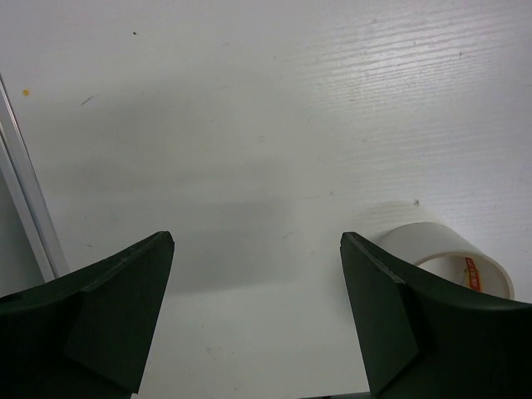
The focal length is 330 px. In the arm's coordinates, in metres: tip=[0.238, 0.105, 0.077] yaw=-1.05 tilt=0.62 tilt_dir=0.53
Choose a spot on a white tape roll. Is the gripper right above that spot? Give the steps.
White tape roll: pixel (429, 245)
Where the gripper would land: (260, 196)
Error right in the picture ≈ 0.106 m
Error up in the picture ≈ -0.023 m
Picture right, in the arm's axes = (cos(yaw), sin(yaw)) = (cos(-1.05), sin(-1.05)) = (0.498, -0.867)
Picture up, in the arm's axes = (-sin(yaw), cos(yaw)) = (0.867, 0.498)
Move = error right · picture right + error up · picture up = 0.106 · (0.498, -0.867) + (-0.023) · (0.867, 0.498) = (0.033, -0.103) m
New position = tip + move = (0.238, 0.105) + (0.033, -0.103) = (0.271, 0.002) m
Distance to move = √(0.033² + (-0.103)²) = 0.108 m
Lined up (within 0.02 m)? 0.108 ≥ 0.02, so no
